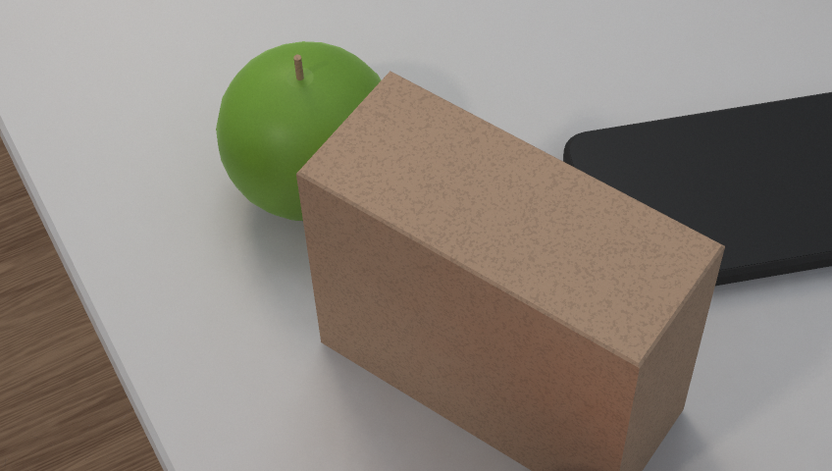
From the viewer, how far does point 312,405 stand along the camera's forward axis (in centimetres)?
50.4

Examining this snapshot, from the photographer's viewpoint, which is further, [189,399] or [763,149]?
[763,149]

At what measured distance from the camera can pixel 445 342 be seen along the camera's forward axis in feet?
1.506

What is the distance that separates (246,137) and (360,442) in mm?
106

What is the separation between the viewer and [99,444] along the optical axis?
1549 millimetres

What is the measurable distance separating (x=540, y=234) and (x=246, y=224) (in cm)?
15.4

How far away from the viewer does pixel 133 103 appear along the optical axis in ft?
1.897

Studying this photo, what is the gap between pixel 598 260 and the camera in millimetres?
418

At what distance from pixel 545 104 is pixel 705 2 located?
0.082m

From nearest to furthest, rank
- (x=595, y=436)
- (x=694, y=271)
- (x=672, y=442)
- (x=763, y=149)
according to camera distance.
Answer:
(x=694, y=271)
(x=595, y=436)
(x=672, y=442)
(x=763, y=149)

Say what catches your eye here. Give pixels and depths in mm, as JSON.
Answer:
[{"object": "box", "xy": [502, 284], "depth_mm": 415}]

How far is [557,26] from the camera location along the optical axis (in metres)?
0.595

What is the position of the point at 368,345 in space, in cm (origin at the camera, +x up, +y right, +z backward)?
(-3.6, -1.5, -49.5)

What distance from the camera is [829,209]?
53.3cm

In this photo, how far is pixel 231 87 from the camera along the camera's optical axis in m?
0.520

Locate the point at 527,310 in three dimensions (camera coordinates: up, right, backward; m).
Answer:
(-0.020, 0.030, -0.414)

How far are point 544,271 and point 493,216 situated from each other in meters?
0.023

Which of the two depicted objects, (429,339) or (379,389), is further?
(379,389)
